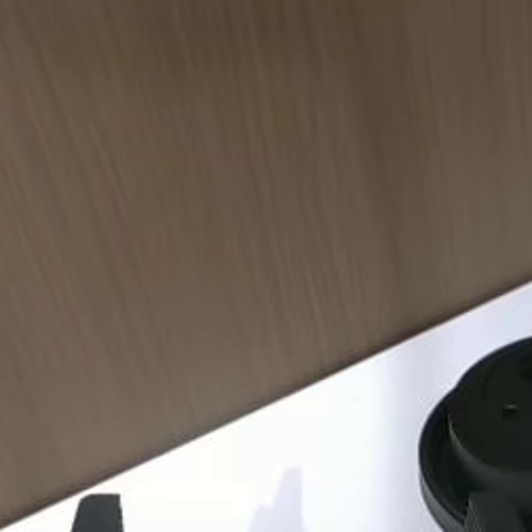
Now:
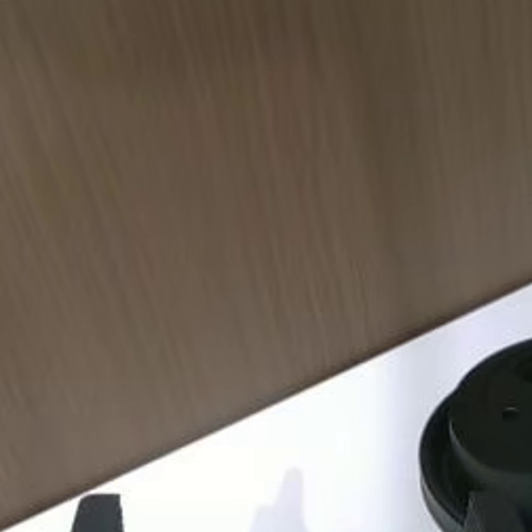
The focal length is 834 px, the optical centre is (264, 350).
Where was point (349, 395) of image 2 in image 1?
[348, 394]
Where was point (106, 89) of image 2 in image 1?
[104, 86]
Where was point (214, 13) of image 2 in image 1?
[212, 10]
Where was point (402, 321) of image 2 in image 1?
[401, 320]
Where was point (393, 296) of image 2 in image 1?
[393, 294]
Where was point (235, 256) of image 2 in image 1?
[234, 254]
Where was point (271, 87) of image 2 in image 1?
[270, 84]
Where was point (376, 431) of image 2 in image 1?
[376, 430]
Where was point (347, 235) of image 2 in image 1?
[346, 233]
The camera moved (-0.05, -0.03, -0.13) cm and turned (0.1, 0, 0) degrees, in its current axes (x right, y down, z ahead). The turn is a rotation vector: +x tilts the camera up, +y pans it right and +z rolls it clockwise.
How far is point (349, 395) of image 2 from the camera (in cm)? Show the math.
Match in image 1: (348, 394)
Lens distortion: small
With the camera's turn undone = (348, 394) rotated by (-0.1, 0, 0) degrees = (348, 395)
Shift in x = 348 − 349 = -1 px, too small to triangulate
Depth by eye ≈ 42.6 cm
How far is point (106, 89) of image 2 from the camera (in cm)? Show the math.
Match in image 1: (104, 86)
Lens distortion: small
With the camera's turn undone = (104, 86) rotated by (-0.1, 0, 0) degrees = (104, 88)
Shift in x = 104 − 106 = -2 px, too small to triangulate
Depth by eye ≈ 34.1 cm
